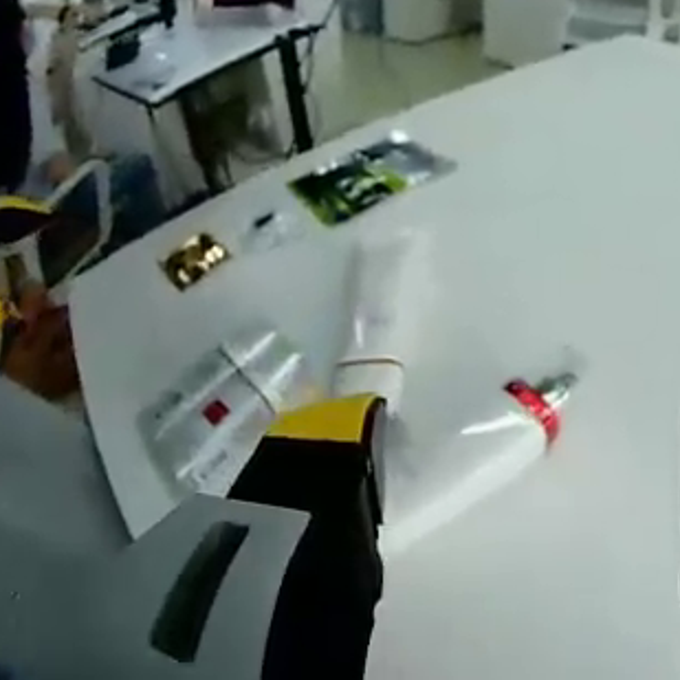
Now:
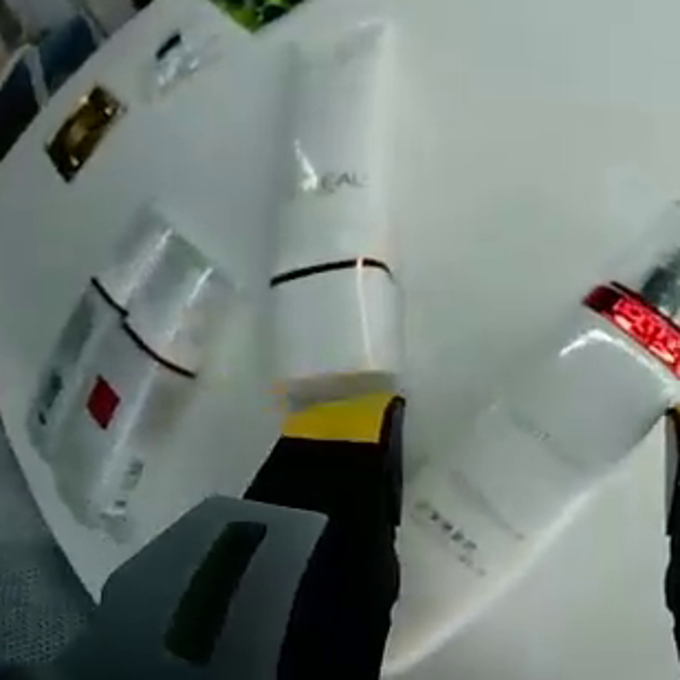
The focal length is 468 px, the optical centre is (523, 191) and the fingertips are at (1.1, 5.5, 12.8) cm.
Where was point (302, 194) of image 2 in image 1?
[360, 343]
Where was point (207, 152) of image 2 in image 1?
[293, 298]
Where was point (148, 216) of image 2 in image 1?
[260, 322]
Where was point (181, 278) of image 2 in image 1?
[280, 358]
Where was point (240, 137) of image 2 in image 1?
[317, 294]
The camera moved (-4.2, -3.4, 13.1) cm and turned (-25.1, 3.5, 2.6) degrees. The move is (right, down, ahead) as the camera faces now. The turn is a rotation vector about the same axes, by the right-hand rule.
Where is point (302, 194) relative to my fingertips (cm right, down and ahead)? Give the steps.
Same point in image 1: (360, 343)
Lens distortion: too large to triangulate
Depth: about 14.9 cm
Right of the camera: about -7.6 cm
Down from the camera: about 0.1 cm
Offset = (right, down, depth) - fingertips = (-7.6, 0.1, 14.9) - (1.1, 5.5, 12.8) = (-8.7, -5.4, 2.1) cm
If I closed now, would that point be between the fingertips? no
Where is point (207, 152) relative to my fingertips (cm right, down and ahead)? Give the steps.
Same point in image 1: (293, 298)
Lens distortion: too large to triangulate
Depth: about 18.9 cm
Right of the camera: about -15.3 cm
Down from the camera: about -1.9 cm
Offset = (right, down, depth) - fingertips = (-15.3, -1.9, 18.9) - (1.1, 5.5, 12.8) = (-16.4, -7.4, 6.1) cm
If I closed now, would that point be between the fingertips? no
